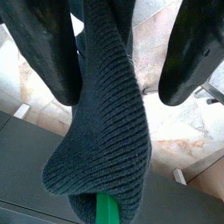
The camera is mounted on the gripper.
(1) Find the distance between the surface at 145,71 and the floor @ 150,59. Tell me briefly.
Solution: Approximately 0.06 meters.
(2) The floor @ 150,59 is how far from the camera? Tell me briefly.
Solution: 0.84 meters or so.
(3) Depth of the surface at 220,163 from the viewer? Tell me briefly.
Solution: Roughly 1.13 meters from the viewpoint.
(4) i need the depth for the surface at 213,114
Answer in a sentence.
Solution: I'd estimate 0.99 meters.
